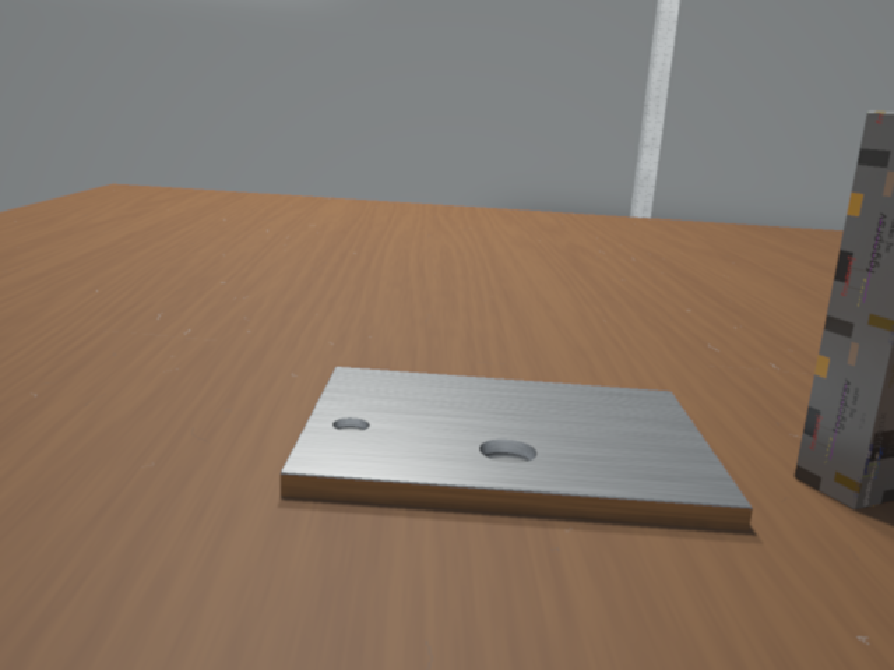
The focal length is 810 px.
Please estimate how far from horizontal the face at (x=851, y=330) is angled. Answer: 90 deg
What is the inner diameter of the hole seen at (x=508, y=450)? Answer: 1 inch
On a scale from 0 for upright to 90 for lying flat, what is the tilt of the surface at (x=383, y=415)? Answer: 90 deg
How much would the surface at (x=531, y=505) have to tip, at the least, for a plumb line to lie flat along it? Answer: 0 deg
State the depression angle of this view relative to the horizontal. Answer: 16 deg
